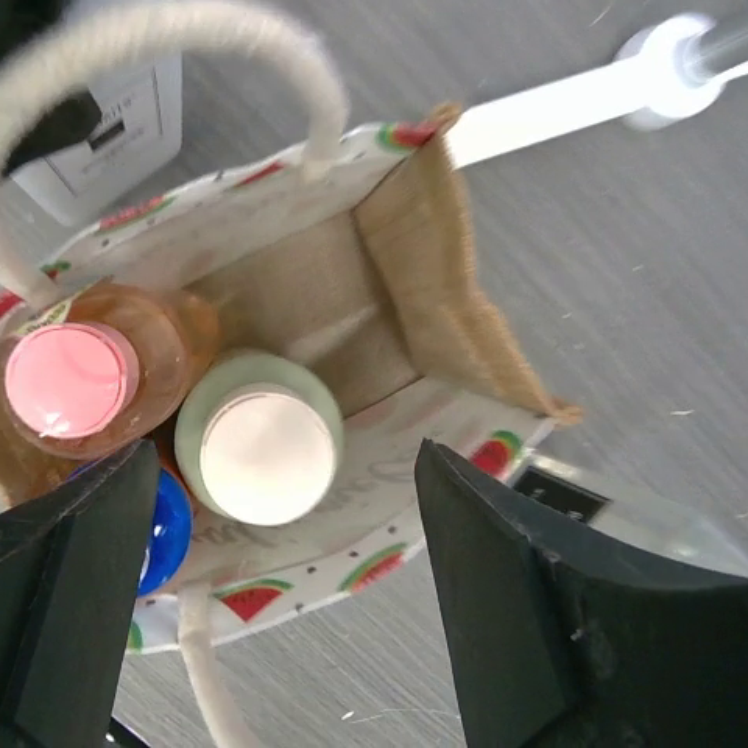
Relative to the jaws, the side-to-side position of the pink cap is 2 inches to the left.
